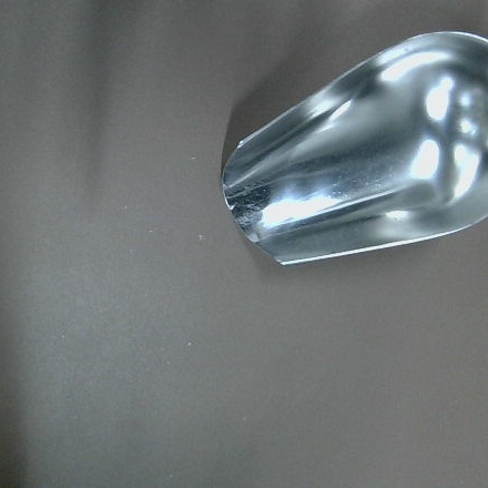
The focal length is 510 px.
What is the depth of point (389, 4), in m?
0.26
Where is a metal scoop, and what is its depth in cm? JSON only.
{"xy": [414, 144], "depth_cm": 25.3}
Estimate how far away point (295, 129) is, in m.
0.25
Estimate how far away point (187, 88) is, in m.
0.26
